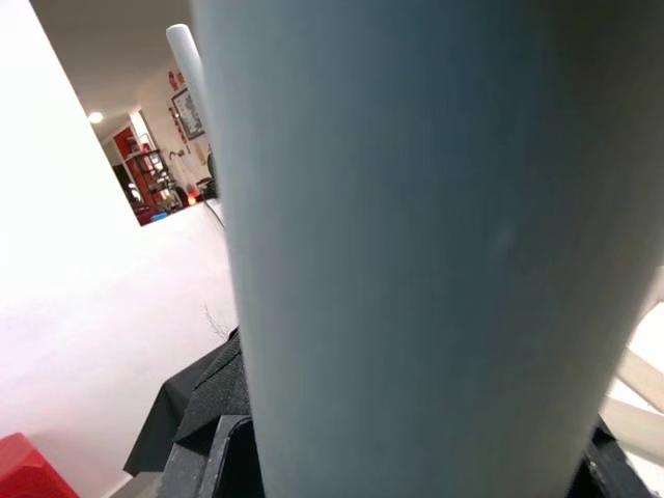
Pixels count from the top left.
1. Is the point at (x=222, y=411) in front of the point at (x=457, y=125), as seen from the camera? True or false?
false
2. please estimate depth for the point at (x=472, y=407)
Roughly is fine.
0.05 meters
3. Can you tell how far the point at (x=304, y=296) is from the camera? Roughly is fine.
0.05 meters
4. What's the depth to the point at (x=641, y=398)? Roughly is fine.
0.27 meters
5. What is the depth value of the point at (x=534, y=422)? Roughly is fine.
0.05 meters
